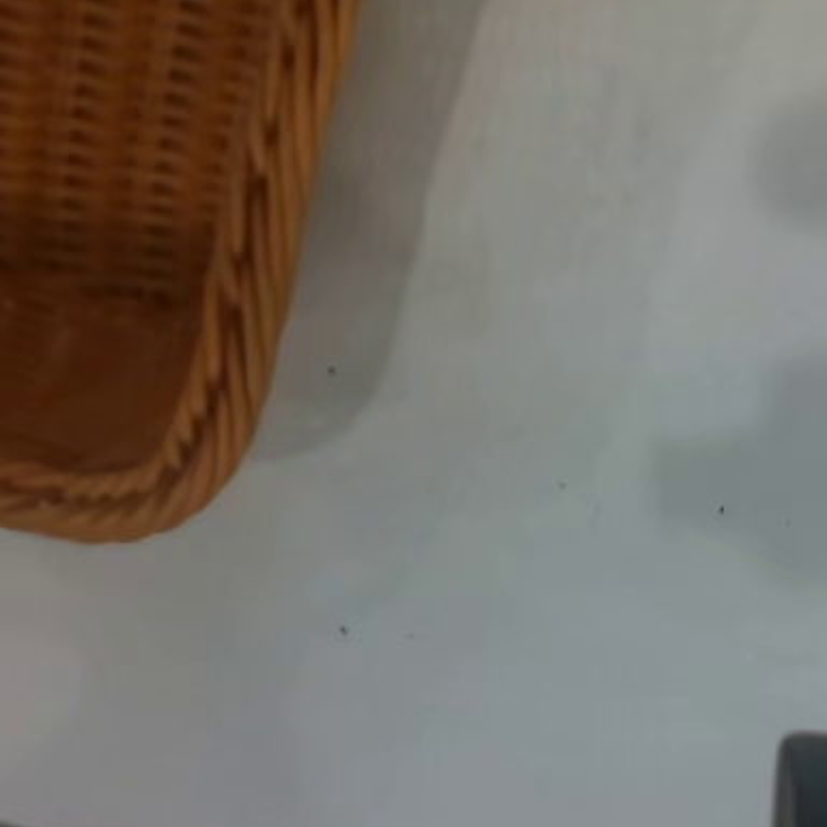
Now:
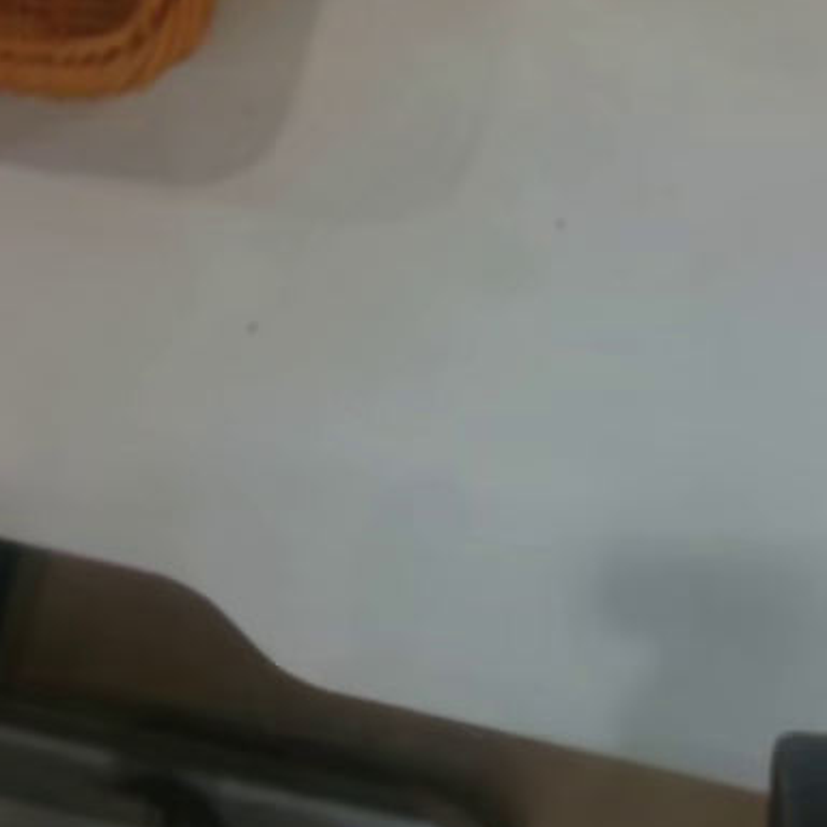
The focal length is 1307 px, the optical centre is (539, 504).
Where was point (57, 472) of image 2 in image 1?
[133, 775]
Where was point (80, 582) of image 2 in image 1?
out of view
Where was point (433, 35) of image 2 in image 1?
[551, 271]
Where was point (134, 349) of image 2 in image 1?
[208, 644]
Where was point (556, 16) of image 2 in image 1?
[712, 245]
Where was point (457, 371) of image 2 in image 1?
[584, 681]
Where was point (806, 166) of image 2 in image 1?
out of view
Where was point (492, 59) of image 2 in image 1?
[626, 302]
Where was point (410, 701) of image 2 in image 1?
out of view
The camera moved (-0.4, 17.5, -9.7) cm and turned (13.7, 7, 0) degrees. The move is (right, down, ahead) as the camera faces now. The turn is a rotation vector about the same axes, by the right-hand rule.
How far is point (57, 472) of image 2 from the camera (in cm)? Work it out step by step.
Match in image 1: (133, 775)
Lens distortion: small
With the camera's turn undone = (133, 775) rotated by (-13.7, -7, 0) degrees = (-95, 1149)
Disparity in y = 1149 − 472 = 677 px
Pixels from centre = 1149 − 504 = 645 px
Depth = (focal length × move down − pixels from centre × move ahead) ÷ disparity = (1307 × 17.5 − 645 × (-9.7)) ÷ 677 = (22872.5 − (-6256.5)) ÷ 677 = 29129 ÷ 677 = 43.0 cm
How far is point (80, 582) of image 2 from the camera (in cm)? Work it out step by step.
Match in image 1: out of view, so can't triangulate
Estimated depth ≈ 43.1 cm
